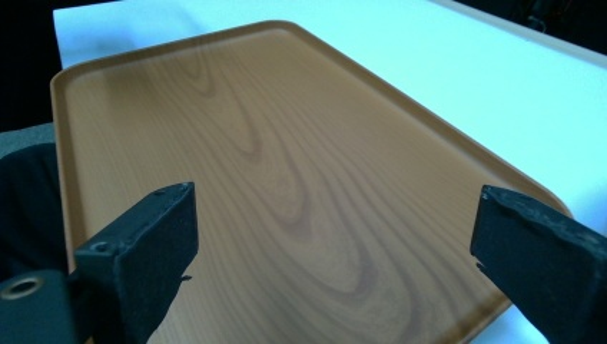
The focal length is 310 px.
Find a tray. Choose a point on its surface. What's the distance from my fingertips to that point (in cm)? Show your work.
Where the fingertips would meet: at (327, 190), depth ≈ 11.2 cm
Tray: at (335, 175), depth ≈ 22.4 cm
Ahead = object depth − fingertip depth = 22.4 − 11.2 = 11.2 cm
Right of the fingertips ≈ 1.5 cm
Down from the fingertips ≈ -0.4 cm
Straight-line distance = √(ahead² + right² + down²) = √(11.2² + 1.5² + (-0.4)²) = 11.3 cm
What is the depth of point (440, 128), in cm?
25.1
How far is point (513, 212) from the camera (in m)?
0.08
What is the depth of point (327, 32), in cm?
40.2
